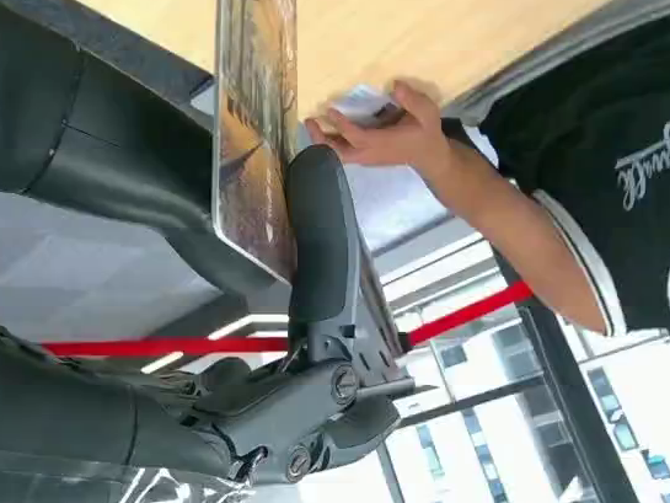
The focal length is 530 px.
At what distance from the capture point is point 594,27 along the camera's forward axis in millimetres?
626

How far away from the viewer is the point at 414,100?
584 millimetres

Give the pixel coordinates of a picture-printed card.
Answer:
[253, 119]

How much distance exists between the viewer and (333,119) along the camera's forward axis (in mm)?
586

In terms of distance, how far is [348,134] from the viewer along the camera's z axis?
23.32 inches

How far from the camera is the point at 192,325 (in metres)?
3.94

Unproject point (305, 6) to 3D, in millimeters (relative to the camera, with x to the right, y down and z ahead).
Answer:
(-25, -200, 440)

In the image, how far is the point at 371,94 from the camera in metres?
0.59

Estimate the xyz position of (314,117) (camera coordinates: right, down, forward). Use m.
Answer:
(-0.024, -0.148, 0.593)

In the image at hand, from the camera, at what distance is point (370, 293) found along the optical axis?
1.78m

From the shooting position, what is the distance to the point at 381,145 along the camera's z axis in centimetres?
60.0
